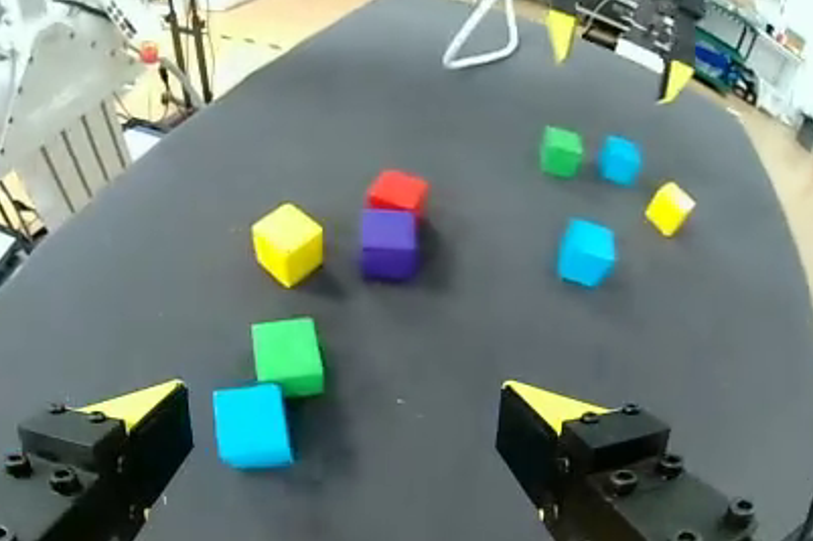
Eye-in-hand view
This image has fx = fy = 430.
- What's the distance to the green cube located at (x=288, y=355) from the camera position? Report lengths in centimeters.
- 19.1 centimeters
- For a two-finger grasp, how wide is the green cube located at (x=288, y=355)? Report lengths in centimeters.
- 3.2 centimeters
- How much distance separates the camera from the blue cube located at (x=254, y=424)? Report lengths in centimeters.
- 16.7 centimeters
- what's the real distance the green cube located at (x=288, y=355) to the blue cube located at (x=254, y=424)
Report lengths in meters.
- 0.037 meters
